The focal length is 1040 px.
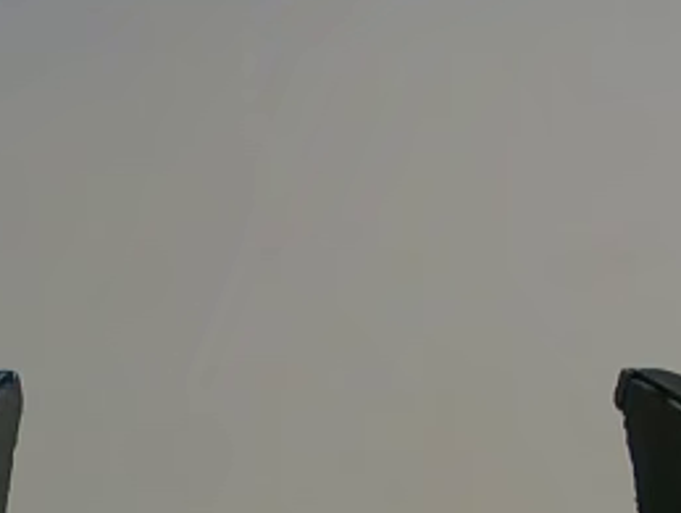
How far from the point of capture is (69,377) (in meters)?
0.295

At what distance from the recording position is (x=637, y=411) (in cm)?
12.5

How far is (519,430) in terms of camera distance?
0.276 metres

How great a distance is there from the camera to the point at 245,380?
0.961 feet

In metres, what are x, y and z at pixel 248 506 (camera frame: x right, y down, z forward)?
(-0.023, 0.062, 0.253)

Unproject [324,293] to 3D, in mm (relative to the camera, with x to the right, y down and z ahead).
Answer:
(-5, 12, 327)

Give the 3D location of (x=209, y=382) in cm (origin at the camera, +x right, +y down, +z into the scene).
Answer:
(-3.8, 3.6, 29.2)

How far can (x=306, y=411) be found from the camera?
0.282m

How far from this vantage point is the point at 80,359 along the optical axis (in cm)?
30.2

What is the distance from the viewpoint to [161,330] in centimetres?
31.2

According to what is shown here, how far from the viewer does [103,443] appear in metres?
0.272

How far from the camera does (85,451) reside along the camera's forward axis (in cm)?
27.0
